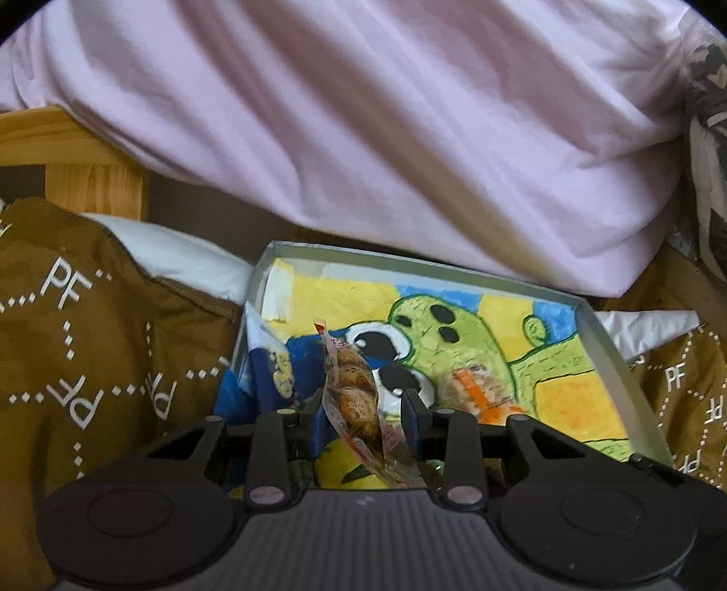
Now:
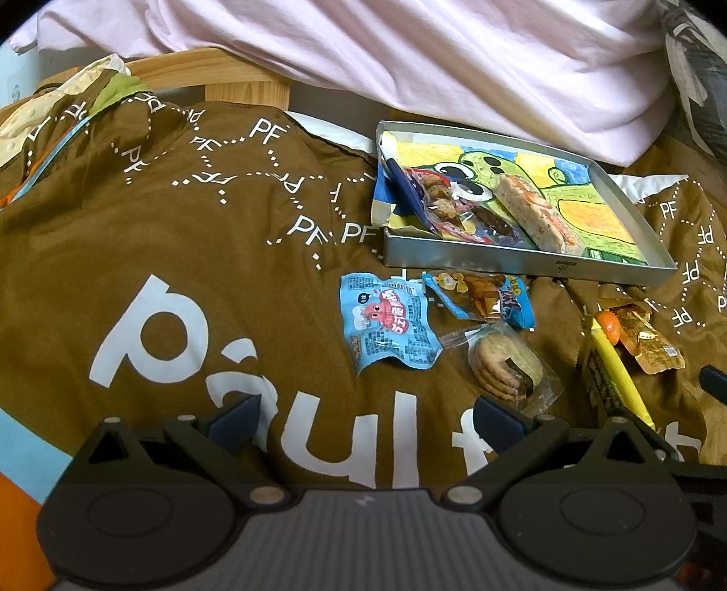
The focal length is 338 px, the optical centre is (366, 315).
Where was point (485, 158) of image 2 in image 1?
[433, 308]
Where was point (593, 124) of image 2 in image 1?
[591, 246]
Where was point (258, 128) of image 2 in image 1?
[52, 279]
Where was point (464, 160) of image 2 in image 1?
[398, 316]
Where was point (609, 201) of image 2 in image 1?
[599, 365]
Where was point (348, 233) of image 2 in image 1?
hidden
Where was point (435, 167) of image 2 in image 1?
[347, 335]
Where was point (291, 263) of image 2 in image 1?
out of view
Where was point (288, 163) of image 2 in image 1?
[88, 352]
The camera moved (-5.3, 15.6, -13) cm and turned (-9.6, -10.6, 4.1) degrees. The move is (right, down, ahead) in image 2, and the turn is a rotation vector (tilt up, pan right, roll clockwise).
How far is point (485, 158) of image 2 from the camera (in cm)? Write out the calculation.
In image 1: (433, 308)
Lens distortion: too large to triangulate
Depth ≈ 40.8 cm
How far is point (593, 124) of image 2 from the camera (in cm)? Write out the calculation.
In image 1: (591, 246)
Lens distortion: too large to triangulate
Depth ≈ 38.5 cm
